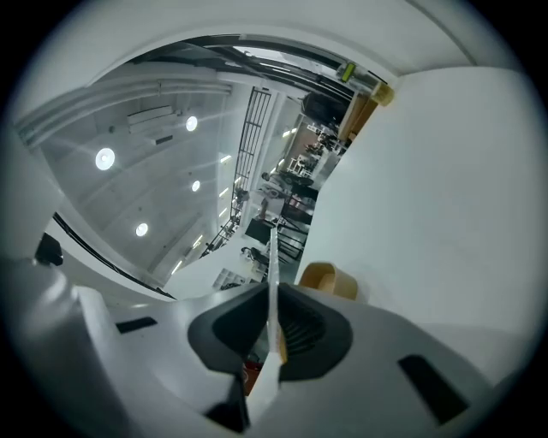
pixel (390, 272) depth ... 0.123 m
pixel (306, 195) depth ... 3.075 m
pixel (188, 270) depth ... 4.610 m
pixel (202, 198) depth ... 7.024 m
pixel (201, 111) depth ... 3.761 m
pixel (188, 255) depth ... 8.096 m
